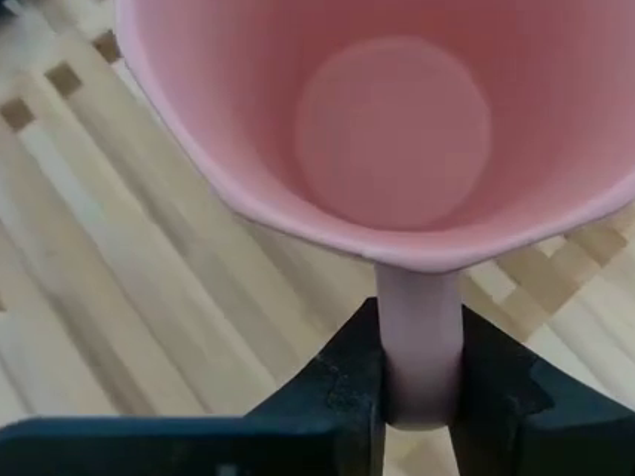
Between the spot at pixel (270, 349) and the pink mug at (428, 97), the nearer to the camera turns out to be the pink mug at (428, 97).
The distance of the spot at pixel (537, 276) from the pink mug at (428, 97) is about 0.09 m.
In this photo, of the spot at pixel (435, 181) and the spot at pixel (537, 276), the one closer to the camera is the spot at pixel (435, 181).
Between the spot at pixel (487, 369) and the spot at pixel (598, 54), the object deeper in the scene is the spot at pixel (598, 54).
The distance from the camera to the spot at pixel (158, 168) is 0.22 m.
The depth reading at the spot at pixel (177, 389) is 0.19 m.
